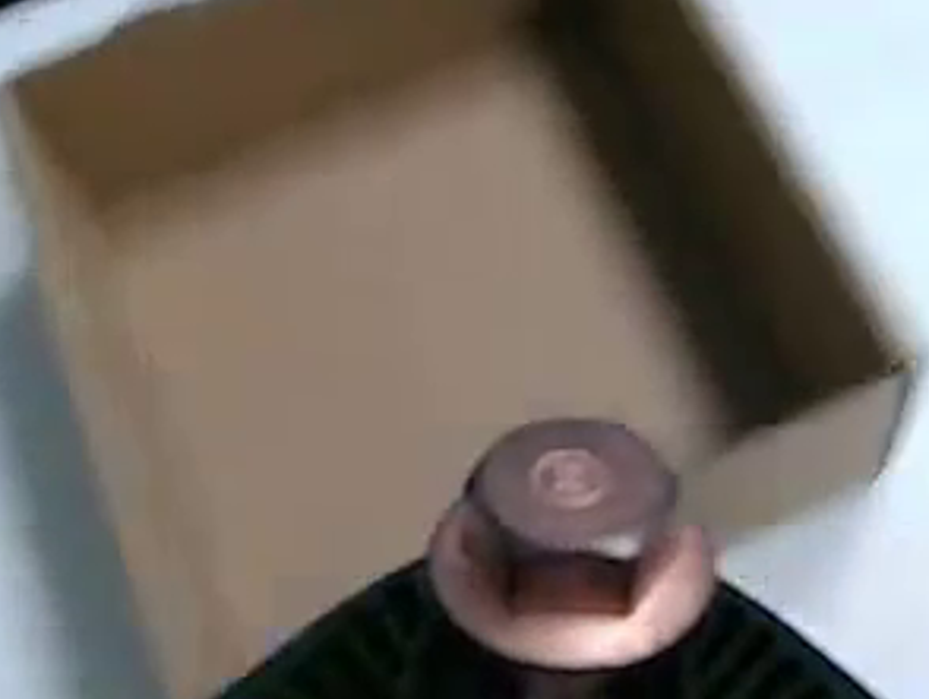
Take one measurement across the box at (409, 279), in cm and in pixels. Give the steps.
Actual size ~ 17.4 cm
Edge pixels: (75, 391), (782, 155)
Size in pixels = sqrt((782 - 75)**2 + (391 - 155)**2) = 745 px
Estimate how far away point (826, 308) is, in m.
0.339
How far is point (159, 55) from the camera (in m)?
0.379
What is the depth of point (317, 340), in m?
0.370
